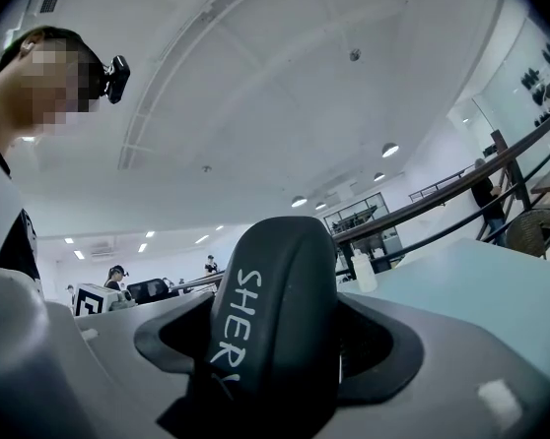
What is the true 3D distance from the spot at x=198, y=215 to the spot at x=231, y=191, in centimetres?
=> 121.6 centimetres
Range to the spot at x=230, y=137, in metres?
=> 2.920 metres
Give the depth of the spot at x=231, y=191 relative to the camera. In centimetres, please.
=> 430.3 centimetres
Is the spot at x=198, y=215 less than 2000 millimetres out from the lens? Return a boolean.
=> false
